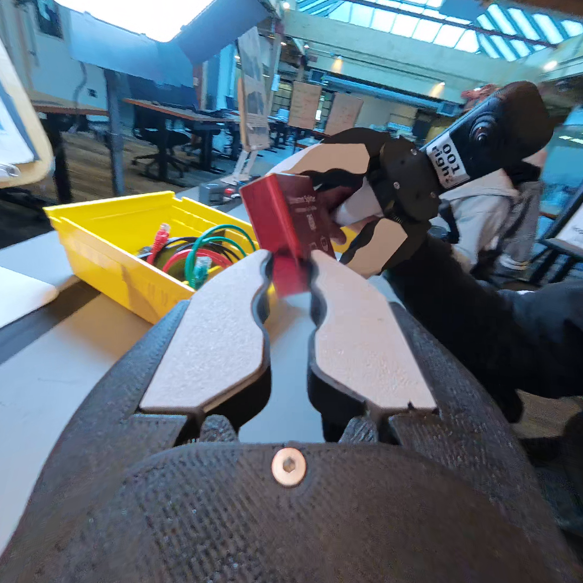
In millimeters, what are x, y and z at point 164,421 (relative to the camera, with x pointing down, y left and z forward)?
(27, 27, 63)

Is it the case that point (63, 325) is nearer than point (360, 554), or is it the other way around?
point (360, 554)

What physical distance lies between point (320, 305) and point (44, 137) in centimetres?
45.8

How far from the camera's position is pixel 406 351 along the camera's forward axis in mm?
78

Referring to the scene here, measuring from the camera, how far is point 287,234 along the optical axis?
141 mm

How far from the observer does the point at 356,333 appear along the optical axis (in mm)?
84

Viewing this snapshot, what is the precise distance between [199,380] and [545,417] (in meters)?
1.402

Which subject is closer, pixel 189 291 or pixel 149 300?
pixel 189 291

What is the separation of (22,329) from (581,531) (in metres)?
0.582

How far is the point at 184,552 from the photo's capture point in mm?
43

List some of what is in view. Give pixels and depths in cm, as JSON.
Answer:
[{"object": "glossy yellow plastic bin", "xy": [107, 264], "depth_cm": 36.0}, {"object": "pale worktop", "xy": [8, 429], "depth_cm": 25.1}]

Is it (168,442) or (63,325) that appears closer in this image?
(168,442)

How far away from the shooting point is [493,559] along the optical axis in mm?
43

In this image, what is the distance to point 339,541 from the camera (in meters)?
0.044

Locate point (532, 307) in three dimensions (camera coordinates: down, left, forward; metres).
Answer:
(0.019, -0.317, 0.373)

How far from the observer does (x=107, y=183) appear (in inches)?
108.82

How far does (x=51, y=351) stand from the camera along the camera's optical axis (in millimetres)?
319

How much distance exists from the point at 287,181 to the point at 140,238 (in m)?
0.459
